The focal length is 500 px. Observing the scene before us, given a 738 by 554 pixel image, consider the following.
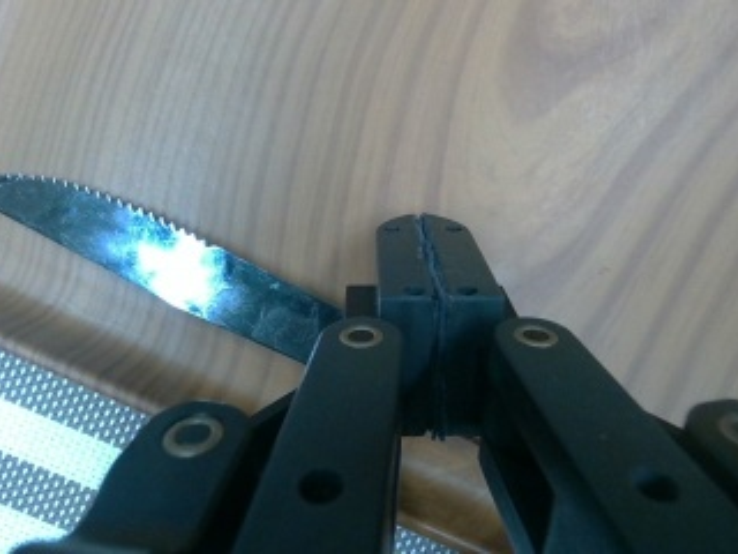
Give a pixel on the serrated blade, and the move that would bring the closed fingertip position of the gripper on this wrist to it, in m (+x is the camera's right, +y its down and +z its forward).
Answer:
[157, 261], offset (-0.058, -0.005, -0.003)

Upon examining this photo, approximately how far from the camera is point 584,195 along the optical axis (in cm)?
10.9

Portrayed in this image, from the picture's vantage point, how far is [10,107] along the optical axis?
0.107 m

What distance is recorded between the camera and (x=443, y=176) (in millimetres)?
109

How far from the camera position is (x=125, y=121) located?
10.8 centimetres

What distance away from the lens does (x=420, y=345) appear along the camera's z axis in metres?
0.080

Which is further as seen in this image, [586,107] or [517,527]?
[586,107]

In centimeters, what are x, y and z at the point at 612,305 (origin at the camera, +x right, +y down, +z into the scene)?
(5.4, 0.6, 11.0)

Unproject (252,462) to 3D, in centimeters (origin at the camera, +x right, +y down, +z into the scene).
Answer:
(-1.4, 2.3, 6.1)

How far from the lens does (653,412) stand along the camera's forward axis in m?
0.111

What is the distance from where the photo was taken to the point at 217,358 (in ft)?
0.360

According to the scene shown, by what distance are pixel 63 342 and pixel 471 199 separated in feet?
0.296

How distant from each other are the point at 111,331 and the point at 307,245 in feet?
0.150

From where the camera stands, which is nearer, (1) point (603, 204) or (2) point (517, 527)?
(2) point (517, 527)

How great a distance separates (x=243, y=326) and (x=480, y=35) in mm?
81

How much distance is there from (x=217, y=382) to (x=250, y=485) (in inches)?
2.09

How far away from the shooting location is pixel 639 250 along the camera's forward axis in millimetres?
109

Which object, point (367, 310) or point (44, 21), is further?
point (44, 21)
